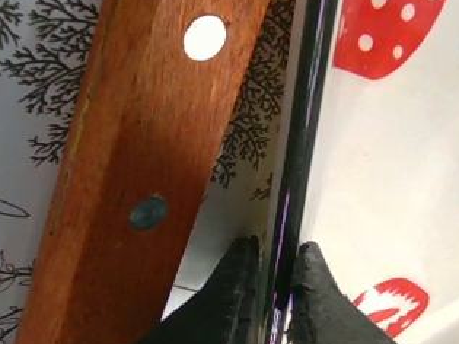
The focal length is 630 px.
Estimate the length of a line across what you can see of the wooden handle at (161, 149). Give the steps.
Actual size ≈ 2.3 cm
Edges: (71, 124), (211, 164)
Apparent size = sqrt((211 - 71)^2 + (164 - 124)^2) = 146 px
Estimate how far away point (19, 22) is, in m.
0.087
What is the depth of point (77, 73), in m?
0.097
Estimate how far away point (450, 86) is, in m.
0.160
